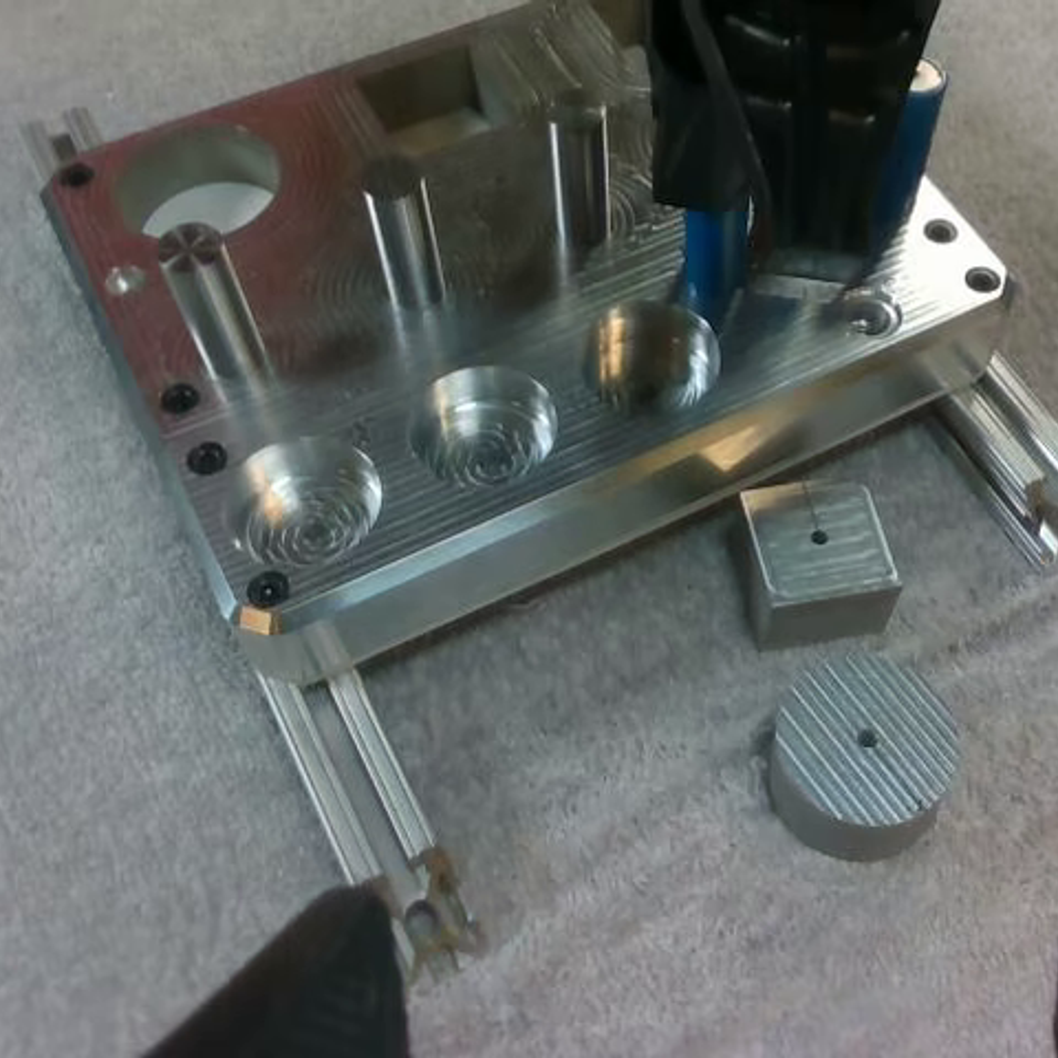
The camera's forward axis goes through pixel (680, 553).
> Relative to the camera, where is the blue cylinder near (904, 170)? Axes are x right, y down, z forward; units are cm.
(6.6, -11.3, 39.8)
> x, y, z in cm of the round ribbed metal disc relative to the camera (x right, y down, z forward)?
(4.9, 5.3, 35.5)
